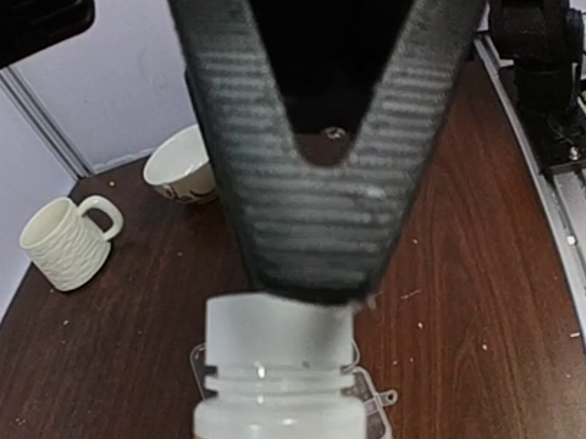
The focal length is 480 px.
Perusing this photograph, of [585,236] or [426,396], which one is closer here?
[426,396]

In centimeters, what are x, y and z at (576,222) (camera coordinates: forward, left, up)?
(36.3, -24.0, -0.1)

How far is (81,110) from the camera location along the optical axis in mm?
805

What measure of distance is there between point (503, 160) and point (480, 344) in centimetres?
20.4

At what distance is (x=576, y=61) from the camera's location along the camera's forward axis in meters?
0.379

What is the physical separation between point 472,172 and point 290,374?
42.3 cm

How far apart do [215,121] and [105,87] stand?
801 mm

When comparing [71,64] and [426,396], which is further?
[71,64]

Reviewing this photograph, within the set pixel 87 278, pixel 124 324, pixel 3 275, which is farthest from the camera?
pixel 3 275

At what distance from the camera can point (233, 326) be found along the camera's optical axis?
8.2 centimetres

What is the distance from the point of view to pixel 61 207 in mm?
591

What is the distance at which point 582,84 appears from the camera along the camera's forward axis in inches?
18.65

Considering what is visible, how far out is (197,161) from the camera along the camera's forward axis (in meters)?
0.598

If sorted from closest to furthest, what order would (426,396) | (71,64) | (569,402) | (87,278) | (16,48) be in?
1. (16,48)
2. (569,402)
3. (426,396)
4. (87,278)
5. (71,64)

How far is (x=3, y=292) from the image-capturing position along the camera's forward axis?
662 millimetres

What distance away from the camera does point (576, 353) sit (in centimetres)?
29.1

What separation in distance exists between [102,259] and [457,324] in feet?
1.453

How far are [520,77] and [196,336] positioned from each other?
0.411 m

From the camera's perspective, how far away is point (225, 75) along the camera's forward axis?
0.058 m

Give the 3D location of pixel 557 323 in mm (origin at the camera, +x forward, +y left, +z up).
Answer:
(313, -194, -74)

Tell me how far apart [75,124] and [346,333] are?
2.865ft

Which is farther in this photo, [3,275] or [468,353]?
[3,275]

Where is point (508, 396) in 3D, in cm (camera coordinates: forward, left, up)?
(29.3, -14.8, -11.9)
